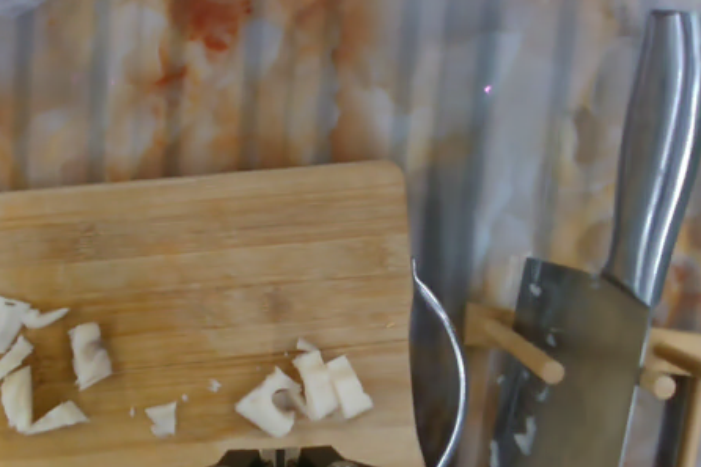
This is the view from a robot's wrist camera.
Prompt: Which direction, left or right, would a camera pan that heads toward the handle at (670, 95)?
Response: right

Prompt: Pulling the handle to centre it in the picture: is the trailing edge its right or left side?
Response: right

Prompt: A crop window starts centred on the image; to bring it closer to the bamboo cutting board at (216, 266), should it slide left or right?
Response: left

